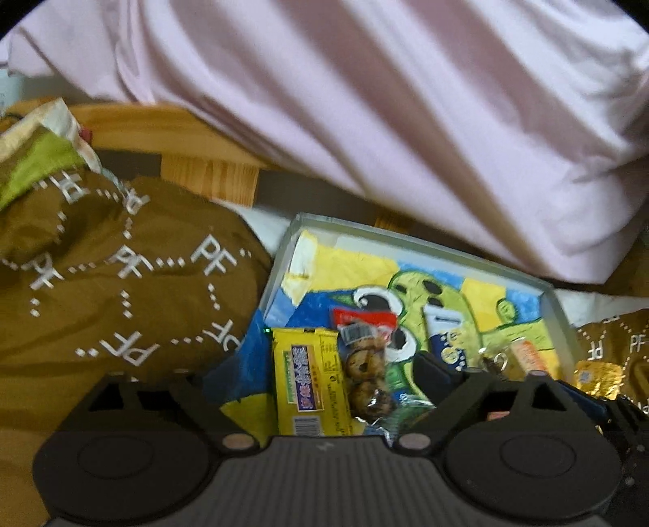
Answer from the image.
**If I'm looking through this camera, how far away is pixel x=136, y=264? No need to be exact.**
Roughly 19 centimetres

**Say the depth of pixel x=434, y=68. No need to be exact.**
Roughly 24 centimetres

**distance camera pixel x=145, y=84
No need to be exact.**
Roughly 26 centimetres

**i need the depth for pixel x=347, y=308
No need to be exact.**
Roughly 27 centimetres

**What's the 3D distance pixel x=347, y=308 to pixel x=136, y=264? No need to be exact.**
Roughly 18 centimetres

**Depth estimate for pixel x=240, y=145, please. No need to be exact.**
Roughly 28 centimetres

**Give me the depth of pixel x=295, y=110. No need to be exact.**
Roughly 25 centimetres

